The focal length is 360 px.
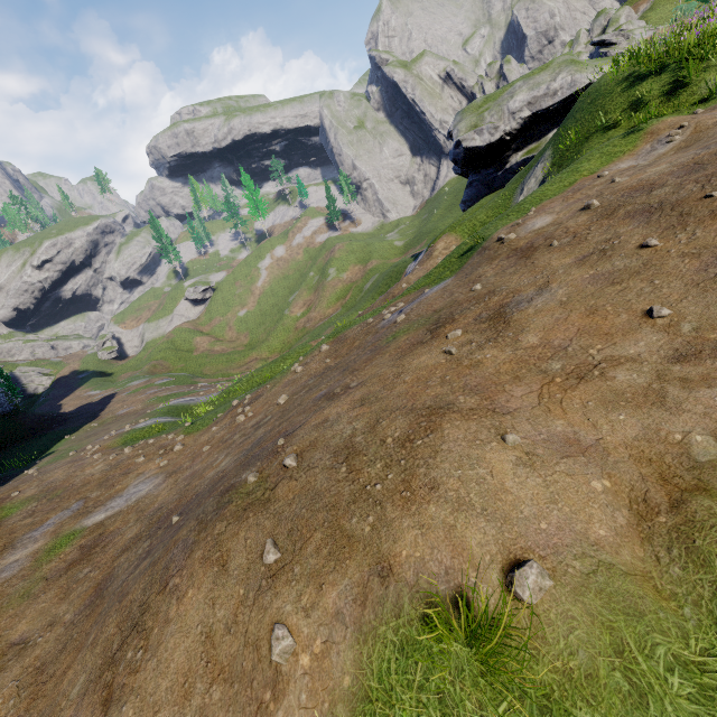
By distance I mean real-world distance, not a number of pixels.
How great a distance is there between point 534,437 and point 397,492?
1592 mm

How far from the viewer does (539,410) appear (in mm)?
4199

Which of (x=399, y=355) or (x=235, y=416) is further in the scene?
(x=235, y=416)

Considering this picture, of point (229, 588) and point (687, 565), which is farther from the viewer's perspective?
point (229, 588)

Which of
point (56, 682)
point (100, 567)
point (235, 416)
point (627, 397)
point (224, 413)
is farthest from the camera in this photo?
point (224, 413)

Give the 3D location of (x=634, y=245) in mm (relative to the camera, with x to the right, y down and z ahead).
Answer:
(4799, -1957, 6230)

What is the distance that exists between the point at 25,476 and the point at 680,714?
21.7 meters

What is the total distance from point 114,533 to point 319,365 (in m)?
6.36

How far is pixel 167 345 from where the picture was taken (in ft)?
207

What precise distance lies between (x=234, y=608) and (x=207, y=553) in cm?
89

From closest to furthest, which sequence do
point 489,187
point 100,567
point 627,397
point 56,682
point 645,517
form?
point 645,517, point 627,397, point 56,682, point 100,567, point 489,187

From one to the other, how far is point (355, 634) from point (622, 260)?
6744mm

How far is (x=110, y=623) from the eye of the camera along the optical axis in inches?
190

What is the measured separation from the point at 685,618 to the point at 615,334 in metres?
3.32

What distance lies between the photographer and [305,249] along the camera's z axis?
79.3m

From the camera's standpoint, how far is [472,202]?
32.7m

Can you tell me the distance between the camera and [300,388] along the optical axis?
9.73m

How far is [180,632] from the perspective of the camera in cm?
370

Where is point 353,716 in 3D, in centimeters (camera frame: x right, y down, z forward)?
(-4, 270, 271)

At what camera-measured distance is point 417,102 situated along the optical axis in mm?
74625

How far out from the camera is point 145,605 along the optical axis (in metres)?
4.44

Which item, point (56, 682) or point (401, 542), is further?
point (56, 682)

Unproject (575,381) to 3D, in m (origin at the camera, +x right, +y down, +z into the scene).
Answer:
(2.69, 0.29, 4.45)
